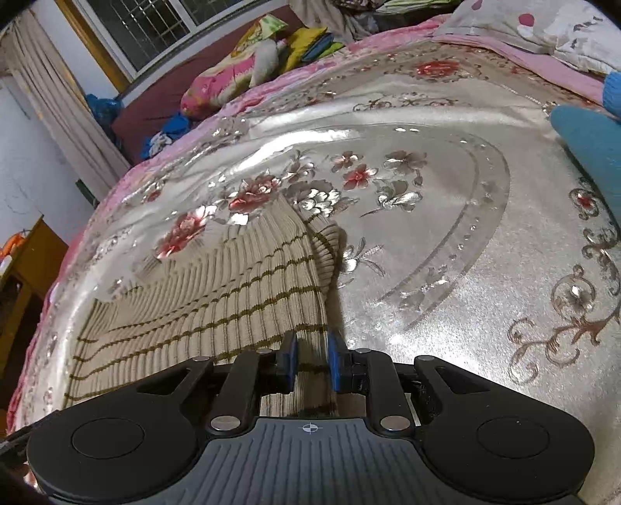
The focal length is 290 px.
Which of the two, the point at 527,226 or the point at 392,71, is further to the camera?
the point at 392,71

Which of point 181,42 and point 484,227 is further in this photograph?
point 181,42

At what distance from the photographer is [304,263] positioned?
21.3 cm

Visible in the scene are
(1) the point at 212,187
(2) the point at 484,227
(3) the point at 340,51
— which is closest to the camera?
(2) the point at 484,227

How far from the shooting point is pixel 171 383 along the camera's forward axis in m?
0.074

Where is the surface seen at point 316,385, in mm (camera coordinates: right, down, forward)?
(3, 58, 138)

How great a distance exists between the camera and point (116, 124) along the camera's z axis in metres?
1.669

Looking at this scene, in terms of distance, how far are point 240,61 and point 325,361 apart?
1.665 m

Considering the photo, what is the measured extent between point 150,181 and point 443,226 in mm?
789

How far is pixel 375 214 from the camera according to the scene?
255 mm

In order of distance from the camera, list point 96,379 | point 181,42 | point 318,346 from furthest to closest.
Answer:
point 181,42
point 96,379
point 318,346

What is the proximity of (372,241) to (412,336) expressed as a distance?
0.310ft

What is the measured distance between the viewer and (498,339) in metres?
0.139

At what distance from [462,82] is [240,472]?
0.548 metres

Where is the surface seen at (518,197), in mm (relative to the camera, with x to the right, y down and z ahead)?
(171, -60, 191)

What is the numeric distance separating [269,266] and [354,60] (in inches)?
27.33

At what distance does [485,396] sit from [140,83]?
2471 millimetres

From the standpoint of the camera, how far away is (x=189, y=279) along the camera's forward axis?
29.9 centimetres

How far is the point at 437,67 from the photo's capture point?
1.419ft

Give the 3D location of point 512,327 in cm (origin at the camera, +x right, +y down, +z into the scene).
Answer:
(11.7, 3.4, 13.8)

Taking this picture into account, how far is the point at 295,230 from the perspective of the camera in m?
0.245

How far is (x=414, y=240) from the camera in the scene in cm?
21.7

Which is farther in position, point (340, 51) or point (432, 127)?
point (340, 51)
